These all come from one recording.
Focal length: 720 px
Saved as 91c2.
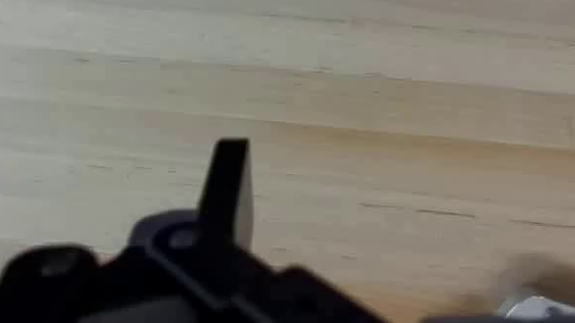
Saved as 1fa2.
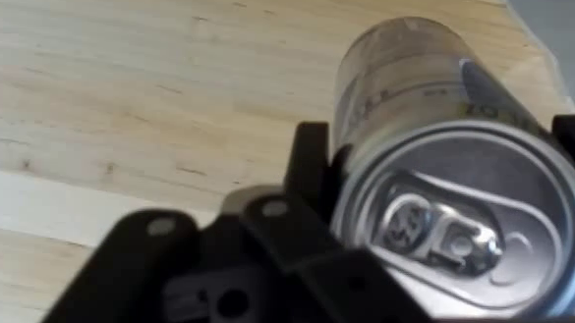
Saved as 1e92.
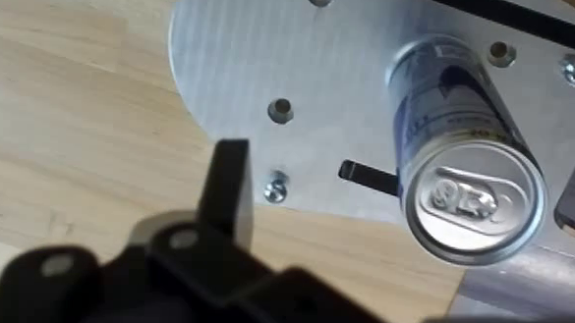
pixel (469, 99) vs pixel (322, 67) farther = Pixel (322, 67).
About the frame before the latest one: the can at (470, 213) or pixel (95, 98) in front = The can at (470, 213).
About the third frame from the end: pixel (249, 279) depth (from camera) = 10 cm.
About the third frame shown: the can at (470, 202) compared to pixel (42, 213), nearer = The can at (470, 202).
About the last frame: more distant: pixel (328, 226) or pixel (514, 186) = Pixel (328, 226).
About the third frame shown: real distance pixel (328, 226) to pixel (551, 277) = 98 cm.
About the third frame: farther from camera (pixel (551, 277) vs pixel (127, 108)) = Pixel (551, 277).
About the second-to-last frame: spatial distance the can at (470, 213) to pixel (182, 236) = 6 cm.
